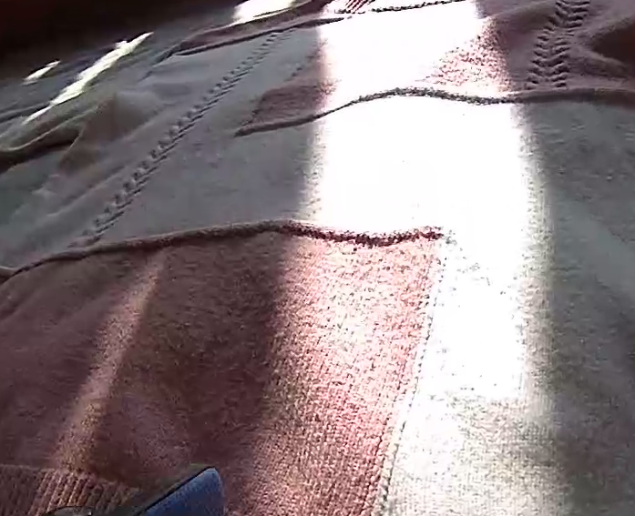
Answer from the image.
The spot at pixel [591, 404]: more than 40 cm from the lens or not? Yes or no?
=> No.
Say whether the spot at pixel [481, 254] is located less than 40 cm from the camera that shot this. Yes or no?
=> Yes.
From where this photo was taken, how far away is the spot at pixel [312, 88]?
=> Around 40 cm.
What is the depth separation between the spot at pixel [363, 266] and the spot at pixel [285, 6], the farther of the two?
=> Around 42 cm.
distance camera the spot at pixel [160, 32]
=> Around 77 cm.
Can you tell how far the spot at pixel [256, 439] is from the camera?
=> Around 21 cm.
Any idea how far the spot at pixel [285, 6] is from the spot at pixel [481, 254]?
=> Around 51 cm.
